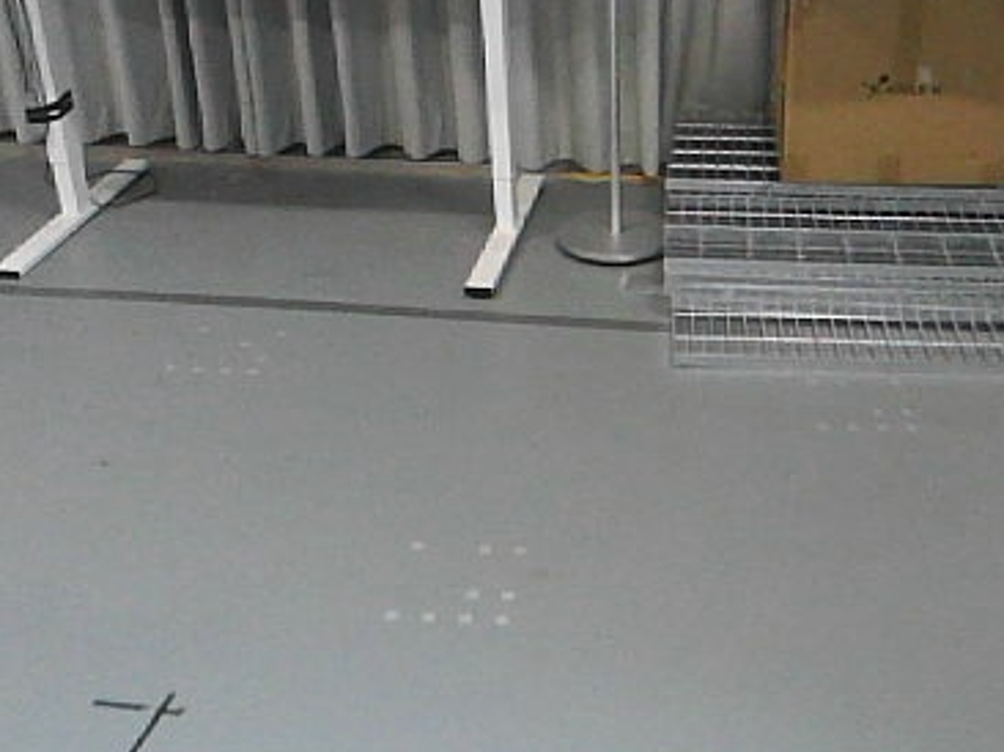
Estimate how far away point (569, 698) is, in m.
1.860
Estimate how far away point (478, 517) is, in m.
2.216
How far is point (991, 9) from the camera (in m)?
2.727
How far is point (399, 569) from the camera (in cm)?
214.6
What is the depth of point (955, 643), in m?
1.969
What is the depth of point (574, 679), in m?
1.883
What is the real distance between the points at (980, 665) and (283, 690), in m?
0.987
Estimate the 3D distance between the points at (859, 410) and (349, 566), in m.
0.938
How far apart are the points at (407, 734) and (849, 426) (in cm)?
99.7
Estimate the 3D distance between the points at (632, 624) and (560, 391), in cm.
70.4
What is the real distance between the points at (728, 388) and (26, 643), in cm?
126.7
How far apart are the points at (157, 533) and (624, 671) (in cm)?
81.0
